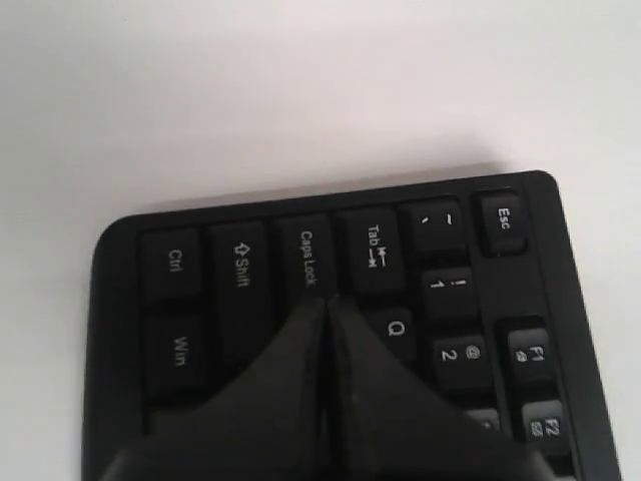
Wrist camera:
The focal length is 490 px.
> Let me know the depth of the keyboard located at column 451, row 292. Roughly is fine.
14 cm
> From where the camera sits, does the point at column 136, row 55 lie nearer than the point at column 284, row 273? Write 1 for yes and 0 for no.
0
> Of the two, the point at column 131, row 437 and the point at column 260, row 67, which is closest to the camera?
The point at column 131, row 437
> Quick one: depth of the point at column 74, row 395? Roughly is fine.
15 cm
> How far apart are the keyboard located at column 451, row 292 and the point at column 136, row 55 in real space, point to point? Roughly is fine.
13 cm
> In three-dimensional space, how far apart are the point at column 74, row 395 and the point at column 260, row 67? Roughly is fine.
12 cm
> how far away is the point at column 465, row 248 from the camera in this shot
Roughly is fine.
14 cm
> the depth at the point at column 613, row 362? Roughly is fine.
16 cm
